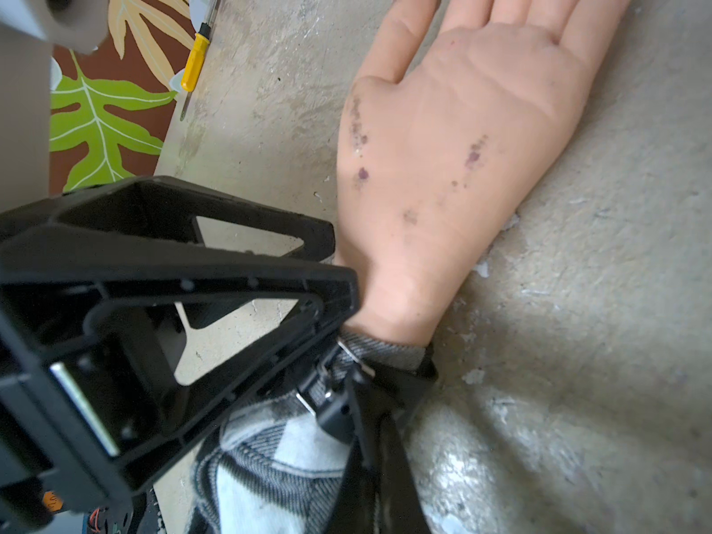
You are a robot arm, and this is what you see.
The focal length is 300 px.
| measured depth of pixel (562, 322) | 97mm |
| farthest of pixel (444, 245) and pixel (256, 154) | pixel (256, 154) |
| far object pixel (356, 44) vs pixel (546, 132) | pixel (356, 44) |
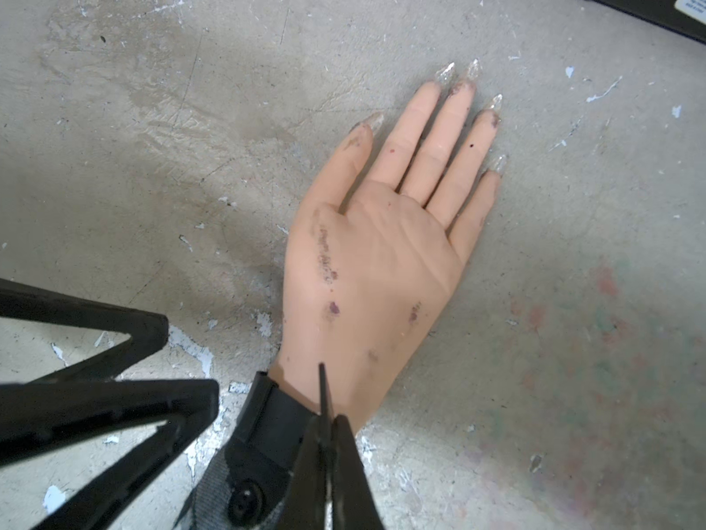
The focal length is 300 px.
| measured depth of pixel (237, 380) | 161mm |
| far object pixel (285, 180) vs pixel (632, 70) | pixel (632, 70) |
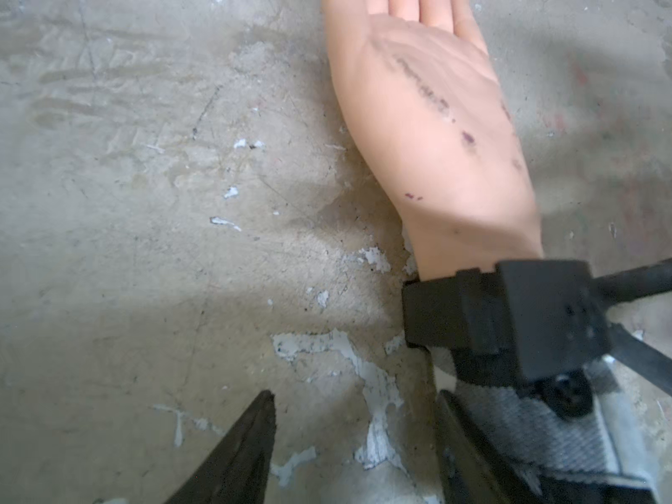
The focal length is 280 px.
| measured depth of pixel (226, 467) | 66mm |
| far object pixel (554, 141) vs pixel (233, 143) | pixel (554, 141) |
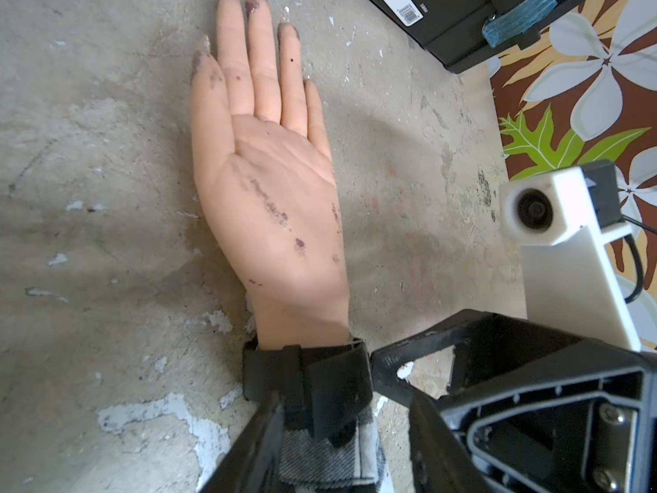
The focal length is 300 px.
| measured depth of pixel (431, 243) | 318mm |
| far object pixel (324, 176) vs pixel (26, 348) | pixel (324, 176) |
